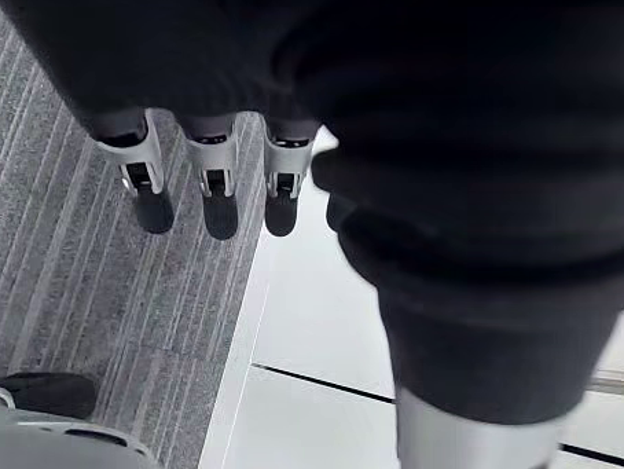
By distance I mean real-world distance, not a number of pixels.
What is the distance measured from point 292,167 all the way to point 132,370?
448 mm

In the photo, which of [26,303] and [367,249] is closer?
[367,249]

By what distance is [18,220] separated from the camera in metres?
0.458

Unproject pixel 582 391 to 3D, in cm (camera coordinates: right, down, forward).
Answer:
(4.1, 2.4, 6.2)

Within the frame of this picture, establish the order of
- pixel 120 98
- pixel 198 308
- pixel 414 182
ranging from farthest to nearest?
pixel 198 308
pixel 120 98
pixel 414 182

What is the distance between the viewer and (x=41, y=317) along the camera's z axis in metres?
0.460

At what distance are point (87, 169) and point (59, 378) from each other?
24.2cm

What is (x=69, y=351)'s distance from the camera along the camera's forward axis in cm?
47.0

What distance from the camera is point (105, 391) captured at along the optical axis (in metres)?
0.484

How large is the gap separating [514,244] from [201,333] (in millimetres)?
540

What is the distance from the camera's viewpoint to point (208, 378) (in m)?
0.545

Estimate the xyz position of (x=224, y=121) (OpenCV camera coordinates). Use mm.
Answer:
(-30, -38, 144)

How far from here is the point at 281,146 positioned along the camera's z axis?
146 mm

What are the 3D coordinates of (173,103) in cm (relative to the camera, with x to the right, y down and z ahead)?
(-2.8, -2.6, 8.4)

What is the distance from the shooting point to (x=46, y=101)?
1.577ft

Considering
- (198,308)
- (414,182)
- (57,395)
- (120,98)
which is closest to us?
(414,182)

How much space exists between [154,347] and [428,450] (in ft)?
1.683

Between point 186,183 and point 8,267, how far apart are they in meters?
0.221

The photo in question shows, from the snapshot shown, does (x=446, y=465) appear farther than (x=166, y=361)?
No

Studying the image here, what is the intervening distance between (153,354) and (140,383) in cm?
3.7

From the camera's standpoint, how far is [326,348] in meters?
0.430

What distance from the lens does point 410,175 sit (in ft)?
0.169

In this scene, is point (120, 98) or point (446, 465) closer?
point (446, 465)
